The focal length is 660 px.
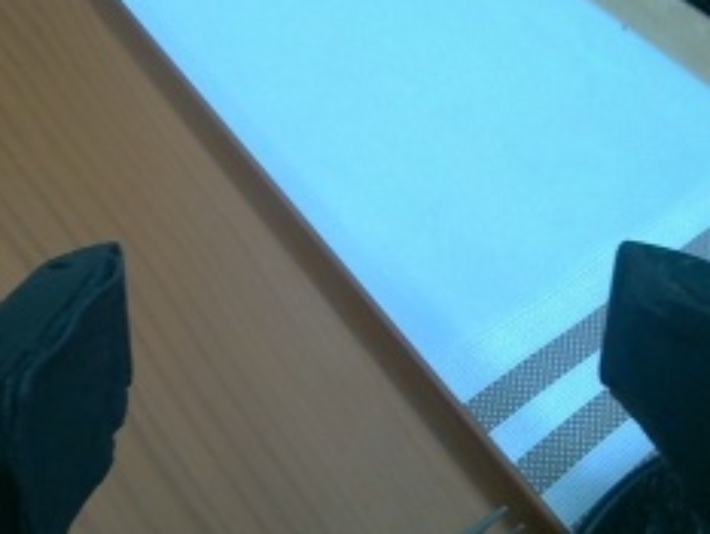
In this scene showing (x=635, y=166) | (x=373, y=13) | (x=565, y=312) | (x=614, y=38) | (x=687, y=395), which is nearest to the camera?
(x=687, y=395)

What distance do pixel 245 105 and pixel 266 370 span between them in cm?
12.5

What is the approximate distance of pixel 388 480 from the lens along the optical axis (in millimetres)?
196

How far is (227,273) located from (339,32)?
0.15m

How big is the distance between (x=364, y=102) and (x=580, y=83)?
0.11 metres

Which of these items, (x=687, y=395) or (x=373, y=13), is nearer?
(x=687, y=395)

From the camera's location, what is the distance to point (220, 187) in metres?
0.25

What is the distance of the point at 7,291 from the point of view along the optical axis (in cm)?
20.5

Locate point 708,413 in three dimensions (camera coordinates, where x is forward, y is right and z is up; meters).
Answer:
(0.079, 0.040, -0.017)

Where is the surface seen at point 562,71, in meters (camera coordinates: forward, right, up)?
(0.333, 0.102, 0.097)

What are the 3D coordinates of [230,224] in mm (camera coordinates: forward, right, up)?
(238, -46, 16)

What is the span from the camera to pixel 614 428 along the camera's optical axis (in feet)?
0.73

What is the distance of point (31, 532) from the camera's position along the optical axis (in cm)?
6.5

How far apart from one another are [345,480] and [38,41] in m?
0.22

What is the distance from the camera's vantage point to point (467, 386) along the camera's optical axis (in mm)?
222

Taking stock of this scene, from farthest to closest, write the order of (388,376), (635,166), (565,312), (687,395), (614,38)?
(614,38), (635,166), (565,312), (388,376), (687,395)

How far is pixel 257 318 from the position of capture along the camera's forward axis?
0.715ft

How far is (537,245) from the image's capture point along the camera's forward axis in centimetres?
26.3

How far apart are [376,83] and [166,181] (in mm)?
112

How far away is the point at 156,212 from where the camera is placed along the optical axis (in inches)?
9.23

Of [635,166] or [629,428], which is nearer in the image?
[629,428]

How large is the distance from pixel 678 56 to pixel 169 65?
0.27 meters
